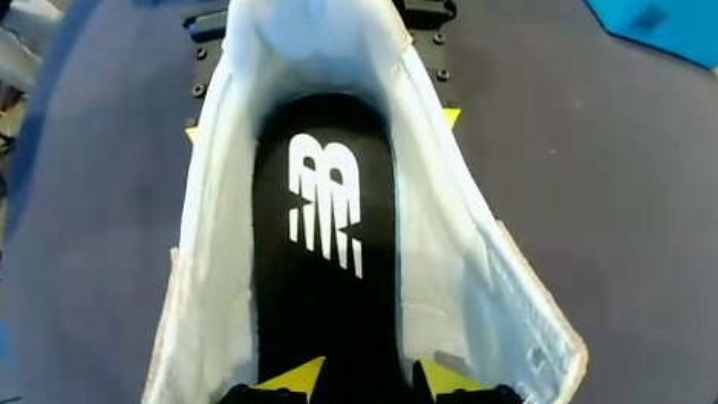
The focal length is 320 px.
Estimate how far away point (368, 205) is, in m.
0.13
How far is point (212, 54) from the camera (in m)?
0.12
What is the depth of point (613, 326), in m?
0.17
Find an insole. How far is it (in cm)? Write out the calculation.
Location: (323, 167)
Edges: (258, 318), (396, 309)
Size in pixels = √((396 − 258)² + (318 − 309)²) = 138 px
True size ≈ 5.3 cm
Distance from the camera = focal length × true size / size in pixels = 320 × 5.3 / 138 = 12.3 cm
